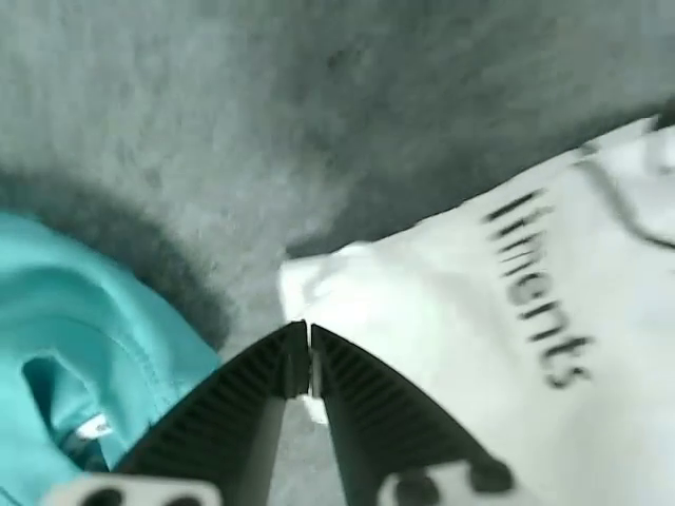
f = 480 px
**Question:** Does the camera see the spot at pixel (327, 17) from a shorter distance than the spot at pixel (507, 399)? Return a boolean.
**Answer:** True

**Question:** Please tell me the depth of the spot at pixel (487, 211) as seen from the camera.
**Answer:** About 16.7cm

**Question:** How far away does the spot at pixel (451, 312) sit from the point where this was shot?
**Answer:** About 17.3cm

